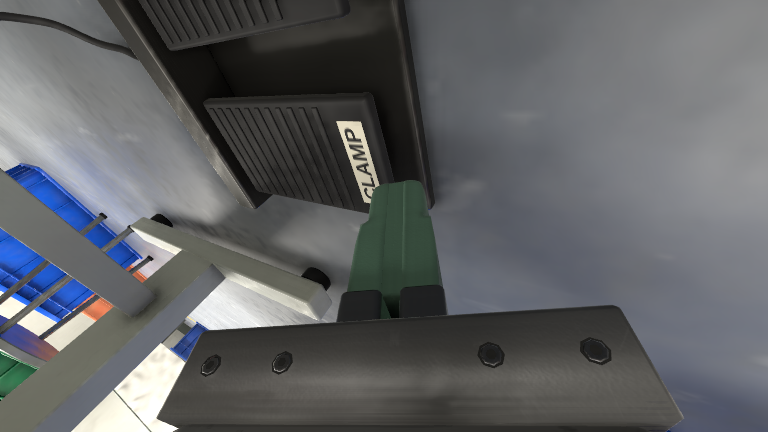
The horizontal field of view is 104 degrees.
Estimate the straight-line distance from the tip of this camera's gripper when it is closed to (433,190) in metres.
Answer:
0.141

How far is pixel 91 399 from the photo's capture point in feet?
1.538

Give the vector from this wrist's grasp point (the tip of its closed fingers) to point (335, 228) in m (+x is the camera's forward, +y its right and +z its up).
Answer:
(0.269, -0.073, -0.016)

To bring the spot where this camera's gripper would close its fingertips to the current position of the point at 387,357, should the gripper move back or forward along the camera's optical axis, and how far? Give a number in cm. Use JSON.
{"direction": "back", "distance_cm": 7.0}

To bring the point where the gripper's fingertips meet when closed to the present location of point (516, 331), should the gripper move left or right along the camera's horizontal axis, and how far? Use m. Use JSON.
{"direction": "right", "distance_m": 0.017}

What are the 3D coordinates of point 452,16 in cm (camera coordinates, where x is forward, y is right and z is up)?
(17.2, 3.9, 11.3)

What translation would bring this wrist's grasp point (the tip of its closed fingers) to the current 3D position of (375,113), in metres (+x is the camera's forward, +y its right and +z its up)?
(0.057, -0.014, 0.064)

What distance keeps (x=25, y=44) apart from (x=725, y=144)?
0.859 metres

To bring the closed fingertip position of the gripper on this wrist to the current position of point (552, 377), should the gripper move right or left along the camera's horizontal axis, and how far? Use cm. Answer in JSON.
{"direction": "right", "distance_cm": 2.0}

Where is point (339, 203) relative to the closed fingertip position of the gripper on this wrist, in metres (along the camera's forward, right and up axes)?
(0.129, -0.047, 0.011)

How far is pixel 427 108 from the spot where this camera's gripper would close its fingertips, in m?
0.119

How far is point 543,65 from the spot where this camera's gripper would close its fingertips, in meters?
0.120

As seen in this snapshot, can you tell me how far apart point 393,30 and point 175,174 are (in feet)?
1.770

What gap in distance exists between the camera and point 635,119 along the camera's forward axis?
0.163 metres

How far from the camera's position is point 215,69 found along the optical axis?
0.274 meters

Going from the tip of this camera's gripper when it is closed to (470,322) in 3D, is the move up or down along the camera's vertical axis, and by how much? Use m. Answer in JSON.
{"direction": "down", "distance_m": 0.022}

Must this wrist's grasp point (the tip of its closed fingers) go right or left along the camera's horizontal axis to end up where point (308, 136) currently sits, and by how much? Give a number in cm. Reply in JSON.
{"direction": "left", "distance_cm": 6.5}

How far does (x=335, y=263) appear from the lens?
18.69 inches

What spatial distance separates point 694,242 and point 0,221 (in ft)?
2.342

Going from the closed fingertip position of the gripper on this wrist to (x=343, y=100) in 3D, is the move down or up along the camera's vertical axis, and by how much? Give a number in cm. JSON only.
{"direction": "up", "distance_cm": 7.1}
